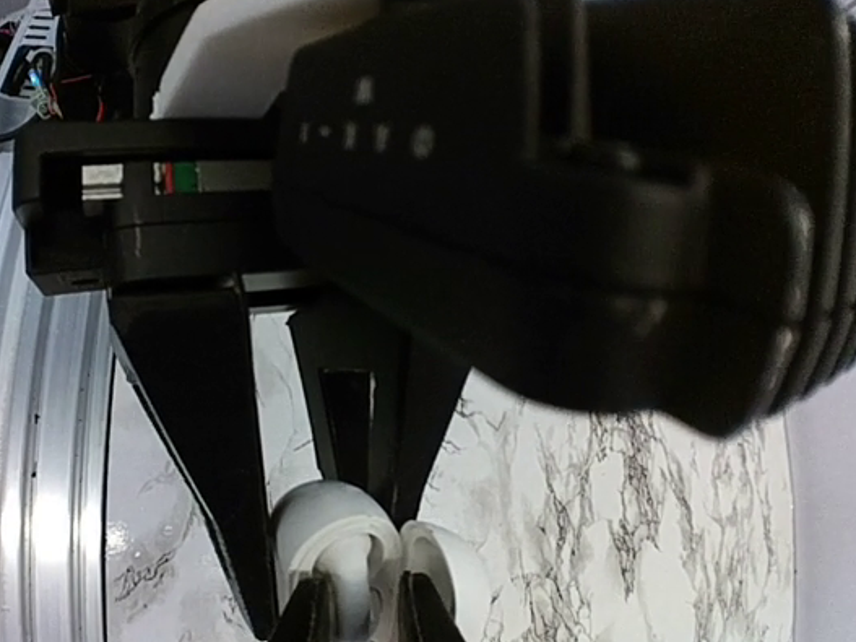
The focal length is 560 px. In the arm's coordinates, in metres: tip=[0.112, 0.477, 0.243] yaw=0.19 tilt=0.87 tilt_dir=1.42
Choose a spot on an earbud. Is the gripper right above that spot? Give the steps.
Earbud: pixel (358, 613)
Spot straight below the gripper: (215, 541)
Error right in the picture ≈ -0.001 m
Error up in the picture ≈ -0.003 m
Picture right, in the arm's axes = (cos(yaw), sin(yaw)) = (cos(0.19), sin(0.19)) = (0.982, 0.189)
Picture up, in the arm's axes = (-sin(yaw), cos(yaw)) = (-0.189, 0.982)
Move = error right * picture right + error up * picture up = -0.001 * (0.982, 0.189) + (-0.003) * (-0.189, 0.982) = (0.000, -0.003) m
Target = tip + move = (0.112, 0.477) + (0.000, -0.003) = (0.112, 0.474) m
Distance to move = sqrt(0.000^2 + (-0.003)^2) = 0.003 m
Lined up (within 0.02 m)? 0.003 < 0.02, so yes
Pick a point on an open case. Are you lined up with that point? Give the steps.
Open case: pixel (317, 524)
Spot straight below the gripper: (215, 541)
Error right in the picture ≈ -0.009 m, ignoring height (the point only appears right of the landing spot because of the viewpoint)
Error up in the picture ≈ 0.015 m
Picture right, in the arm's axes = (cos(yaw), sin(yaw)) = (cos(0.19), sin(0.19)) = (0.982, 0.189)
Picture up, in the arm's axes = (-sin(yaw), cos(yaw)) = (-0.189, 0.982)
Move = error right * picture right + error up * picture up = -0.009 * (0.982, 0.189) + 0.015 * (-0.189, 0.982) = (-0.012, 0.013) m
Target = tip + move = (0.112, 0.477) + (-0.012, 0.013) = (0.100, 0.490) m
Distance to move = sqrt((-0.012)^2 + 0.013^2) = 0.018 m
Lined up (within 0.02 m)? 0.018 < 0.02, so yes
